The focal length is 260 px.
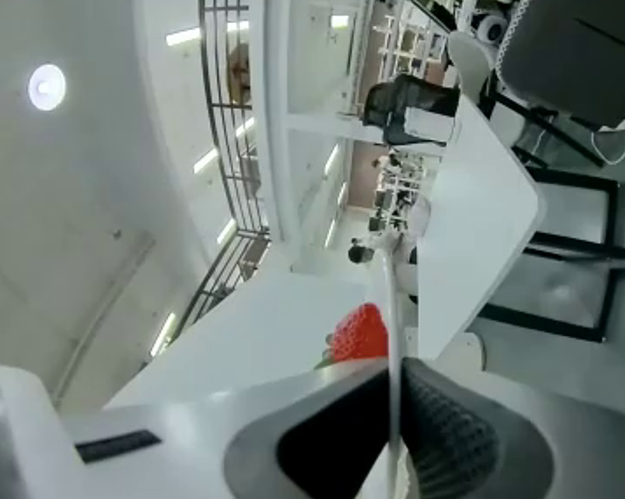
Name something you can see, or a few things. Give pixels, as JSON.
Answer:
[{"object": "strawberry", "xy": [354, 331]}, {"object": "plate", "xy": [393, 305]}]

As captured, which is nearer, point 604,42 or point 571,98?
point 604,42

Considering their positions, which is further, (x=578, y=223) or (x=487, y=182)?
(x=578, y=223)

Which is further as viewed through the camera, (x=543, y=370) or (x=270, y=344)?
(x=270, y=344)

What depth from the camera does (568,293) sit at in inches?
34.67

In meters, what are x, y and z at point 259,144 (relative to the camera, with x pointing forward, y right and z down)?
(3.925, -0.837, -1.545)

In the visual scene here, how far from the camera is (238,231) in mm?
5876

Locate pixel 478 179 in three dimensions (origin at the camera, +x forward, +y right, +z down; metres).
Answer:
(0.528, 0.387, -0.167)

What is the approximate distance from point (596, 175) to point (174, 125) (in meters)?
7.112

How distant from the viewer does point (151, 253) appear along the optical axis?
633.6 cm

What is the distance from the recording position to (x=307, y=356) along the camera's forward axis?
2.315 metres

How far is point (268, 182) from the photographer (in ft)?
14.562

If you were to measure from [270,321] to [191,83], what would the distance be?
19.582ft

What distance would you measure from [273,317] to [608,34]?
2.784 meters

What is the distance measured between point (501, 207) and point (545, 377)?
4.005 ft

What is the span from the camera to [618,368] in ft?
1.693

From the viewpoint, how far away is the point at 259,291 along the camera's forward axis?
112.49 inches

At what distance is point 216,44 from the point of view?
3.289 m
